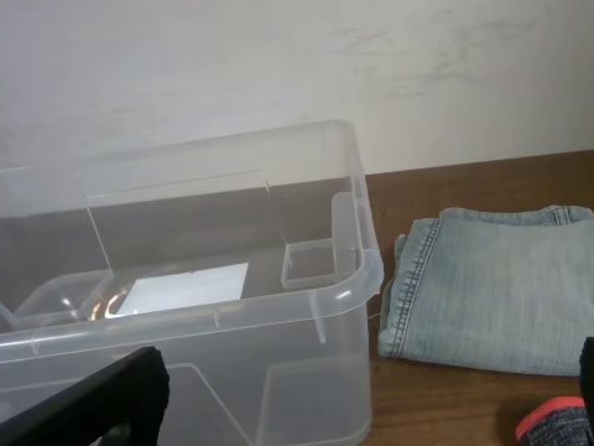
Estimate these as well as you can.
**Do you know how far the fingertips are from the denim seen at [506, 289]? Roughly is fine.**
24 cm.

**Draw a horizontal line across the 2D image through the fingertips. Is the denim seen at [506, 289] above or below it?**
Above.

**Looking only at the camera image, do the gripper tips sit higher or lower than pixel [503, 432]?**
Higher.

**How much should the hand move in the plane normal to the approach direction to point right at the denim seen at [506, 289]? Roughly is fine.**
Right by 11 cm, down by 10 cm.

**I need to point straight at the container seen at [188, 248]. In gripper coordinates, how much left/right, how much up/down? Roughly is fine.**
Left by 20 cm, down by 15 cm.

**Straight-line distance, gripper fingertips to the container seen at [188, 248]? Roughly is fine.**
42 cm.

